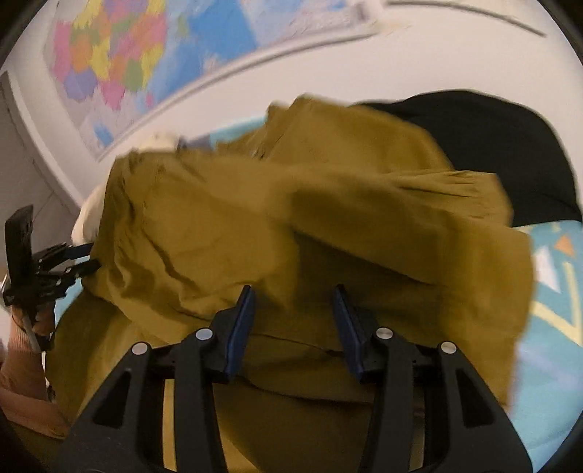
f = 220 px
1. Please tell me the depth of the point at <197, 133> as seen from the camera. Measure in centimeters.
40.6cm
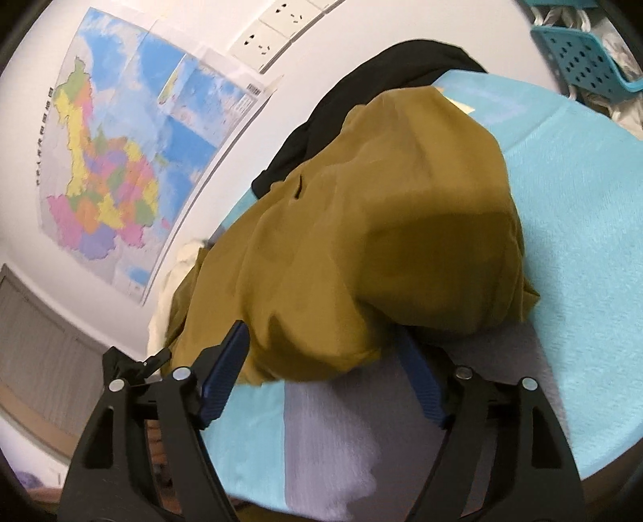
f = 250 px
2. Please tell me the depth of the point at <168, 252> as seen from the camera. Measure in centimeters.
68.0cm
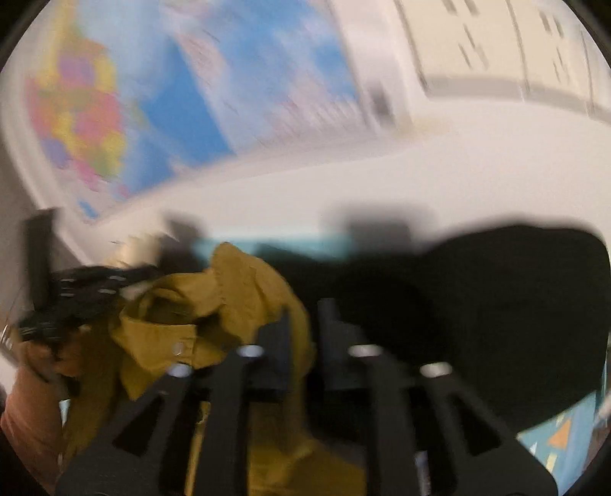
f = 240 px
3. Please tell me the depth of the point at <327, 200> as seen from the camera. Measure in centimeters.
22.2cm
